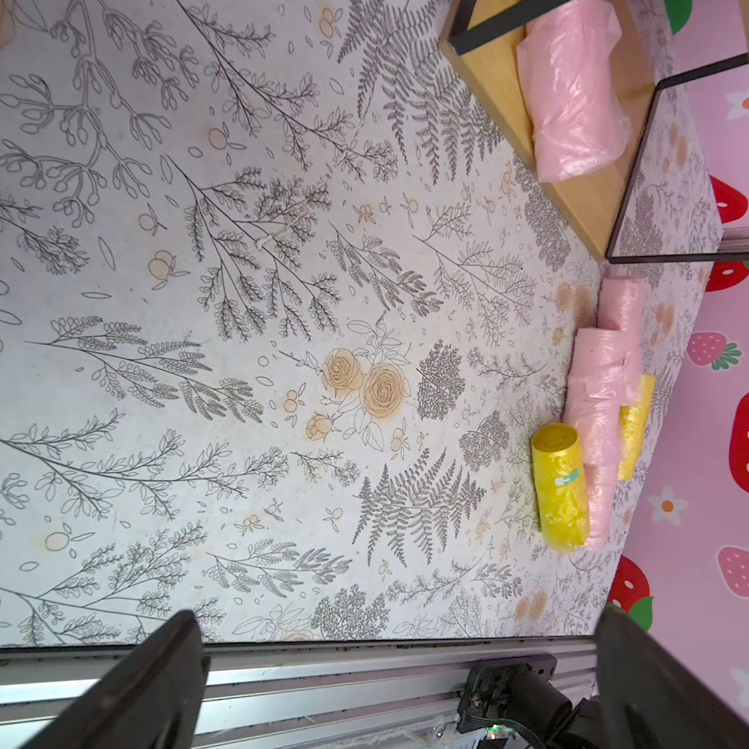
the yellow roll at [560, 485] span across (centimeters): 5.2
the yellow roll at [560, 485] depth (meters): 0.433
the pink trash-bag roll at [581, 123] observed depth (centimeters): 31.6
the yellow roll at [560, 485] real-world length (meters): 0.135
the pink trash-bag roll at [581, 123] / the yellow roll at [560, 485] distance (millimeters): 306
